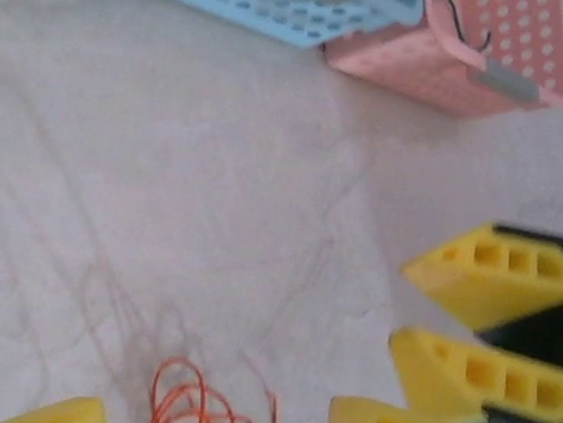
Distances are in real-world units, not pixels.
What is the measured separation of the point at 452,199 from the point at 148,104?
0.958 feet

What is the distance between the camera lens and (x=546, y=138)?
66.3 centimetres

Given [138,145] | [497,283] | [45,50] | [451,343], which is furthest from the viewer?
[138,145]

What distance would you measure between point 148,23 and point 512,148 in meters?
0.411

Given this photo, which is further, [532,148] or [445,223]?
[532,148]

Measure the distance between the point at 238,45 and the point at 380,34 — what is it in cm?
8.7

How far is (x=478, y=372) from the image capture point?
22.3 centimetres

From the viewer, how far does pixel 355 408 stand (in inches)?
3.38

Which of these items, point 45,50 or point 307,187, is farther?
point 307,187

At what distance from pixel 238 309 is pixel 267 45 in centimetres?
16.2

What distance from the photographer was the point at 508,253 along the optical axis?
245 mm

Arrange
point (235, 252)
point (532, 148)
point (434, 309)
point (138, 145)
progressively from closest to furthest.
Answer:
point (138, 145) < point (235, 252) < point (434, 309) < point (532, 148)

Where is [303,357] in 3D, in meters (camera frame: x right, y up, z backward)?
(0.012, -0.085, -0.361)

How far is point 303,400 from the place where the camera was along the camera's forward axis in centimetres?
35.6

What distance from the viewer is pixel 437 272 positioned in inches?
9.67

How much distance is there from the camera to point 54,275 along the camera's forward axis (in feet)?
0.842

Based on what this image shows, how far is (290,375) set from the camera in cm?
35.1

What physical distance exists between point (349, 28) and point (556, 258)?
182 mm

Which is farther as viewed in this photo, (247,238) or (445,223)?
(445,223)

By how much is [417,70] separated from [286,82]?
92 mm

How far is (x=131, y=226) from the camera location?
0.288 meters

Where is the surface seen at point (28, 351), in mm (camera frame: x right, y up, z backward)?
(-106, -59, -244)

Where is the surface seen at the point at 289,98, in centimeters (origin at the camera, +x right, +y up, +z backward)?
(0.4, 7.1, -38.1)
